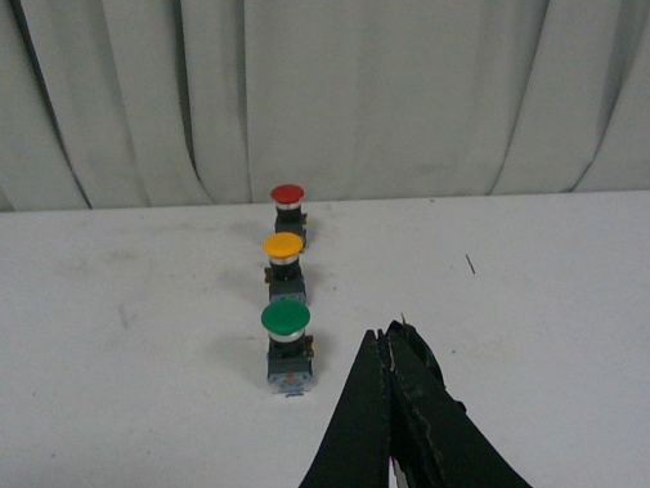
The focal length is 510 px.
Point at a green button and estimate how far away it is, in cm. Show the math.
Position in the image: (283, 316)
Opposite edges: (261, 317), (309, 317)
Apparent size = 309 - 261 = 48 px
Actual size ≈ 3.7 cm
Distance = focal length × actual size / apparent size = 510 × 3.7 / 48 = 39.3 cm
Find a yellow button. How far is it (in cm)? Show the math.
Position in the image: (283, 245)
Opposite edges: (264, 245), (301, 245)
Apparent size = 301 - 264 = 37 px
Actual size ≈ 3.5 cm
Distance = focal length × actual size / apparent size = 510 × 3.5 / 37 = 48.2 cm
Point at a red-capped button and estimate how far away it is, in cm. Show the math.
Position in the image: (286, 193)
Opposite edges: (270, 194), (304, 194)
Apparent size = 304 - 270 = 34 px
Actual size ≈ 3.8 cm
Distance = focal length × actual size / apparent size = 510 × 3.8 / 34 = 57.0 cm
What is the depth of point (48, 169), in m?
0.675
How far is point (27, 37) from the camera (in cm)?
59.5
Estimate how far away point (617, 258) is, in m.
0.579
